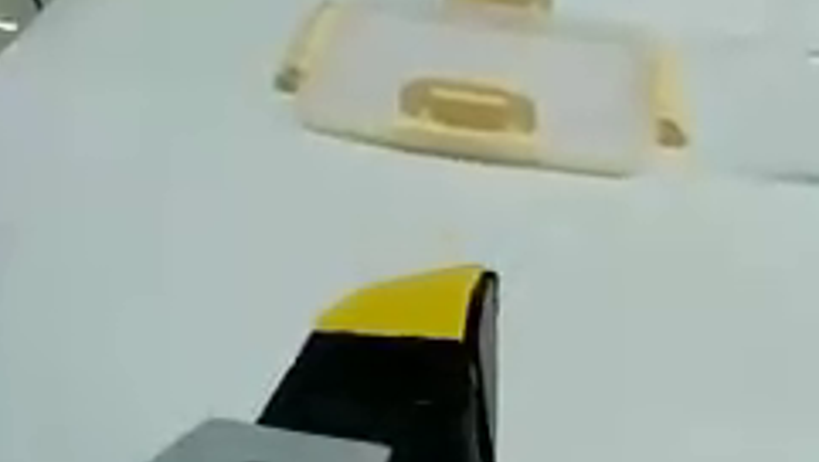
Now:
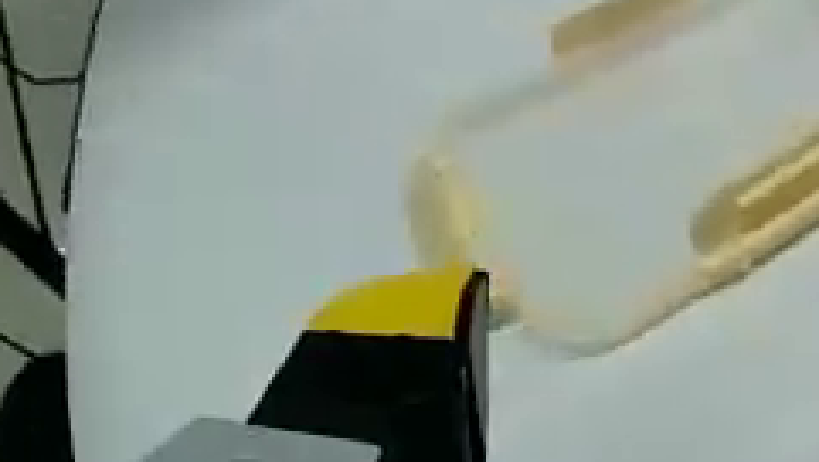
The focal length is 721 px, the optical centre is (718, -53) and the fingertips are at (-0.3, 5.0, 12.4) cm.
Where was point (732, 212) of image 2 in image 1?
[426, 97]
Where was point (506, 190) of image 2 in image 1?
[358, 45]
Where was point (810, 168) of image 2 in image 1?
[489, 108]
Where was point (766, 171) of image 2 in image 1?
[458, 86]
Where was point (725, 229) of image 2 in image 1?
[421, 107]
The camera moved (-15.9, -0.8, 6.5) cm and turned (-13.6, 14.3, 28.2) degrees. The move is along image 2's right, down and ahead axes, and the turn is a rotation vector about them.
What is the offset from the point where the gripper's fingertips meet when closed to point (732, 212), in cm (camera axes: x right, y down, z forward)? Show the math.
In image 1: (426, 97)
Lens distortion: noticeable, but triangulation still works here
Without the rotation = (426, 97) rotated by (13.6, -14.3, -28.2) degrees = (294, 113)
Parallax in x = 294 - 732 = -438 px
Pixels from centre = 294 - 718 = -424 px
Depth = (focal length * move right - pixels from centre * move ahead) / parallax = (721 * (-15.9) - (-424) * 6.5) / (-438) = (-11463.9 - (-2756)) / (-438) = -8707.9 / (-438) = 19.9 cm
Right of the camera ~ 0.4 cm
Down from the camera ~ 7.7 cm
Offset = (right, down, depth) - fingertips = (0.4, 7.7, 19.9) - (-0.3, 5.0, 12.4) = (0.7, 2.7, 7.5) cm
Would closing now pinch that exact spot? no
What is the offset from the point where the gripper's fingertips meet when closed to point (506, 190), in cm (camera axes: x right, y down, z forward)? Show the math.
In image 1: (358, 45)
Lens distortion: too large to triangulate
Depth ~ 23.4 cm
Right of the camera ~ -7.4 cm
Down from the camera ~ 8.5 cm
Offset = (right, down, depth) - fingertips = (-7.4, 8.5, 23.4) - (-0.3, 5.0, 12.4) = (-7.1, 3.5, 11.0) cm
Would closing now pinch that exact spot? no
